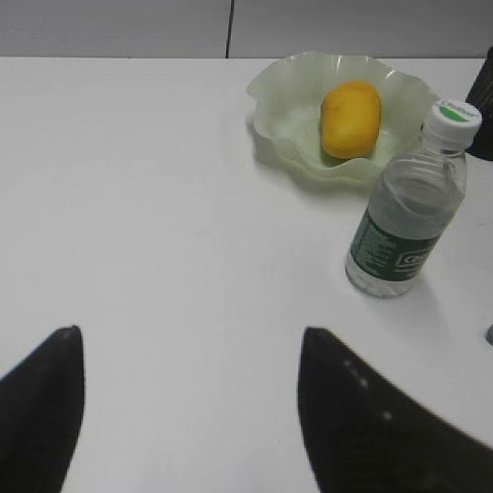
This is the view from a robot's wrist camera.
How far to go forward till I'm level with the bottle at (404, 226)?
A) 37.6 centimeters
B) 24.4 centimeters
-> B
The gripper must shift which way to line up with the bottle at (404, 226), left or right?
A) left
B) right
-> B
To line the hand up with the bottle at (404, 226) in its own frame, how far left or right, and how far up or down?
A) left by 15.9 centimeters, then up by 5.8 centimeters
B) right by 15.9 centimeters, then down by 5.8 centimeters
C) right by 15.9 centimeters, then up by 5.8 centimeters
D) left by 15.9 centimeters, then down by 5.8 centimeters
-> B
